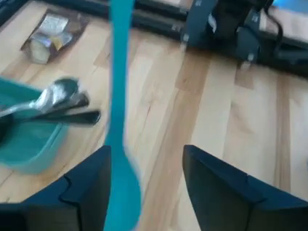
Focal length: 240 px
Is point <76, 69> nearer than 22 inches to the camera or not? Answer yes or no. Yes
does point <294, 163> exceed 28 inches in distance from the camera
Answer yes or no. No
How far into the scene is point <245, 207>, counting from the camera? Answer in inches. 2.5 inches
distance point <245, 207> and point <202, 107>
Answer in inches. 11.6 inches
